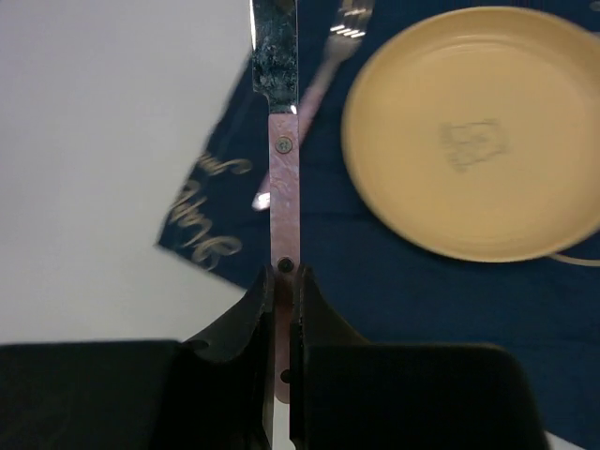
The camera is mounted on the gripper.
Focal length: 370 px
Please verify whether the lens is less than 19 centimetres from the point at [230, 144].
Nope
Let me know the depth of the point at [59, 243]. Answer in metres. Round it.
0.34 metres
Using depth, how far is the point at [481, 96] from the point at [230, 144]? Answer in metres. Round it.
0.21 metres
